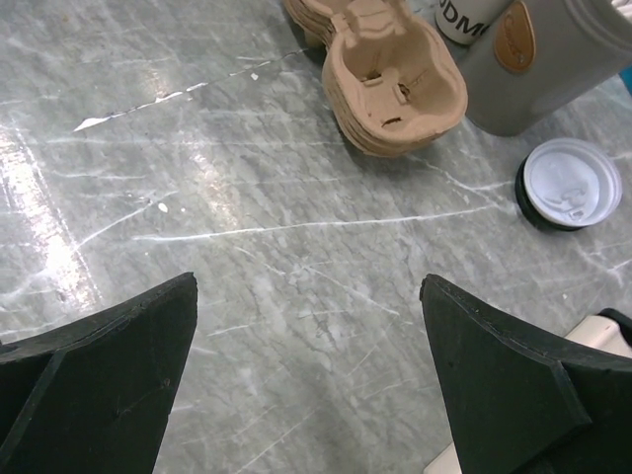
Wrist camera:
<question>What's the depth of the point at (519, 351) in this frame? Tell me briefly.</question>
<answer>The distance between the lens and the point at (519, 351) is 3.0 inches.</answer>
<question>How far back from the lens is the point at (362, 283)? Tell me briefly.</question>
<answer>The depth of the point at (362, 283) is 13.2 inches.</answer>
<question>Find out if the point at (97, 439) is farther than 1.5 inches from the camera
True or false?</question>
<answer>true</answer>
